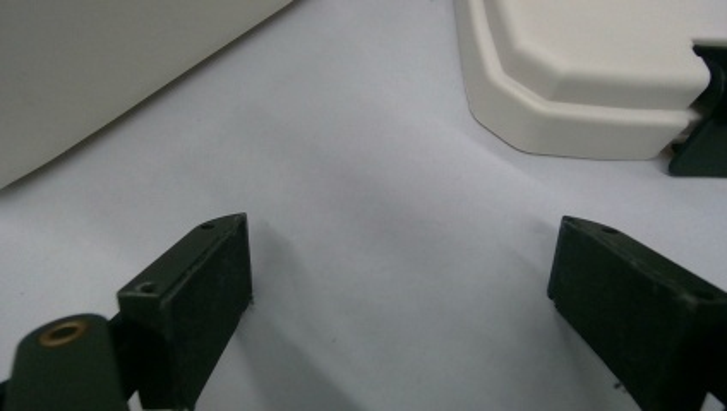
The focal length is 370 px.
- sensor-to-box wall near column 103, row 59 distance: 4.4 inches
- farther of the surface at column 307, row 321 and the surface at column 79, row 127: The surface at column 79, row 127
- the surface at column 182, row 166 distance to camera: 4.7 inches
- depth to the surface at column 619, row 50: 4.0 inches
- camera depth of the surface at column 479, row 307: 3.8 inches
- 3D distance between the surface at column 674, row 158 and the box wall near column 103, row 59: 6.8 inches
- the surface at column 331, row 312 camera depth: 3.8 inches
